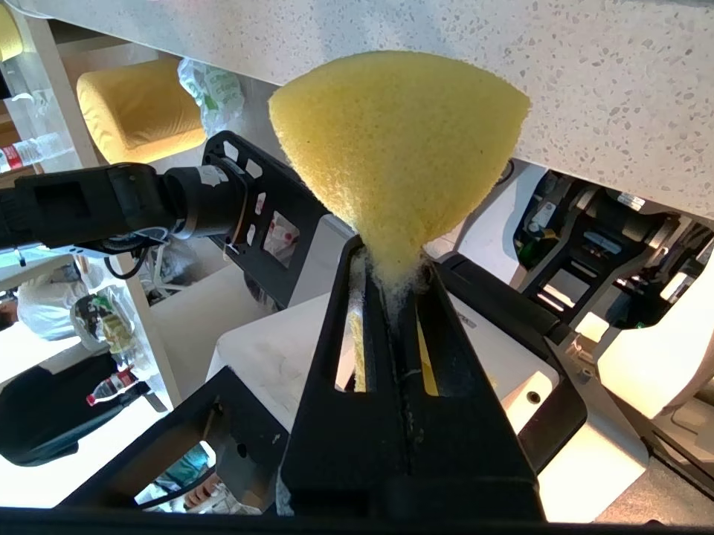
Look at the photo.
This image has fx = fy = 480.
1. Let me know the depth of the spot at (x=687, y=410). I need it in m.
I'd estimate 1.152 m.
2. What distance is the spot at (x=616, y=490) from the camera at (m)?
Approximately 0.381 m.
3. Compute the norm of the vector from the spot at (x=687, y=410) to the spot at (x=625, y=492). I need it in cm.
It comes to 97.2 cm.
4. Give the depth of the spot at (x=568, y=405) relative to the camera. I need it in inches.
The camera is 16.0 in from the spot at (x=568, y=405).
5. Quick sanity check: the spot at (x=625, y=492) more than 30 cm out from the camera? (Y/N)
Y
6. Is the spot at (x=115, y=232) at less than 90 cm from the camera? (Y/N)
Y
